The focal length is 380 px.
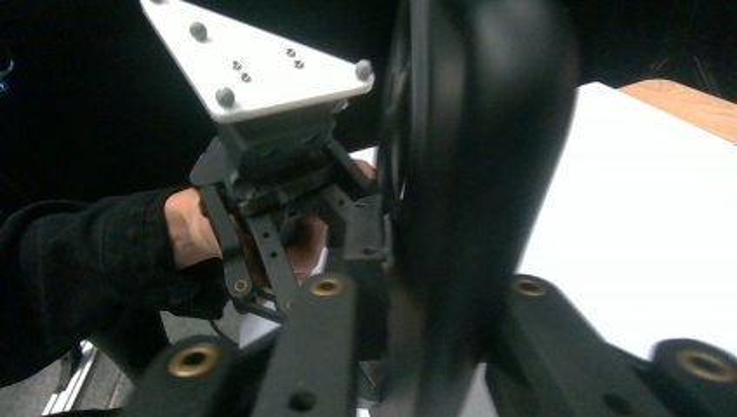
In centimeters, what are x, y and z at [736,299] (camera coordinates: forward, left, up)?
(25.2, -24.7, -6.2)

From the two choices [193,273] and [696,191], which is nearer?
[193,273]

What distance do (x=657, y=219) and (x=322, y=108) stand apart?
1.008ft

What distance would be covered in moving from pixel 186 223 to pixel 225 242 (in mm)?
73

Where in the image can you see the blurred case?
(470, 174)

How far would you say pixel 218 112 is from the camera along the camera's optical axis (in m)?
0.138

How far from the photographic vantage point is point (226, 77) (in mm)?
145

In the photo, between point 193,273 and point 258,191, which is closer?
point 258,191

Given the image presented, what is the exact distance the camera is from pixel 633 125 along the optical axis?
426 millimetres

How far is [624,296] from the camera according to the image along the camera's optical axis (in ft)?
0.889

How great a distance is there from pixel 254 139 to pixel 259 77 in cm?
2.7

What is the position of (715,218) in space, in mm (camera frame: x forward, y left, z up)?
(306, -284, -9)

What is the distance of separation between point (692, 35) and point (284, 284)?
1547 millimetres

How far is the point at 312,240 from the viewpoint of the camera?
0.222 m

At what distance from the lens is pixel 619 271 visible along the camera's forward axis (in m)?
0.287

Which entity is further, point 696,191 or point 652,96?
point 652,96

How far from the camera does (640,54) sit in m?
1.254

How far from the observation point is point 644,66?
4.167 feet
